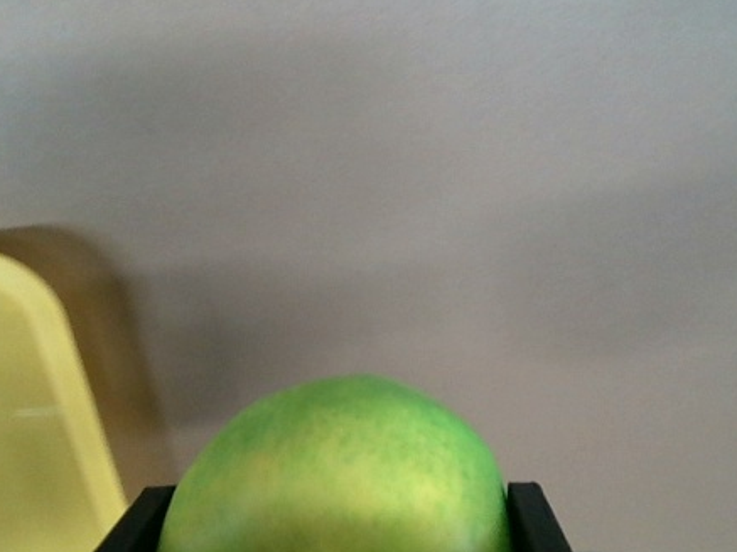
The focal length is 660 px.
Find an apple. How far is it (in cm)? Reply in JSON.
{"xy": [339, 492], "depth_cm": 11.8}
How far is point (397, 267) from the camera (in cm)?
30.6
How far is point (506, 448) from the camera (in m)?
0.348
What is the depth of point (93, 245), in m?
0.295
